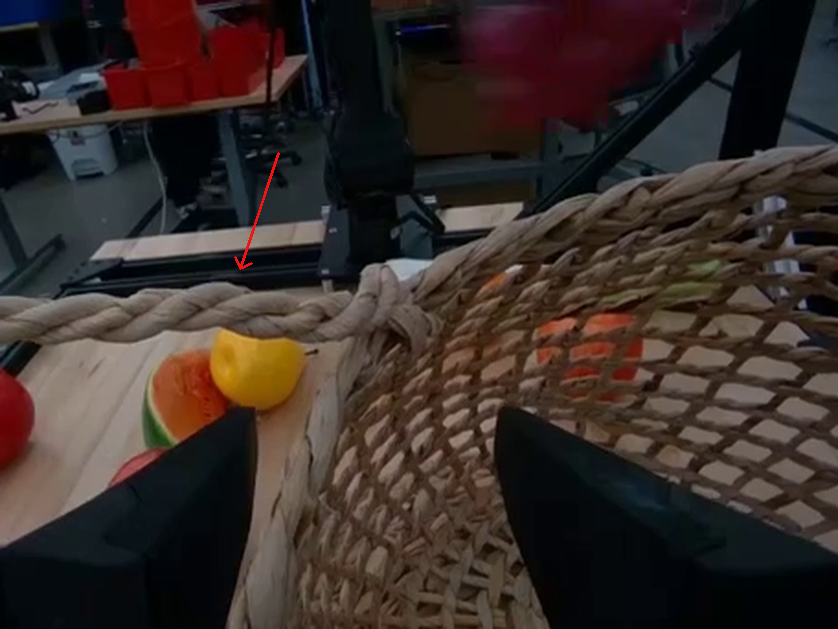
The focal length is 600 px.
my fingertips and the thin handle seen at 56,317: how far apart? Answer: about 7.0 cm
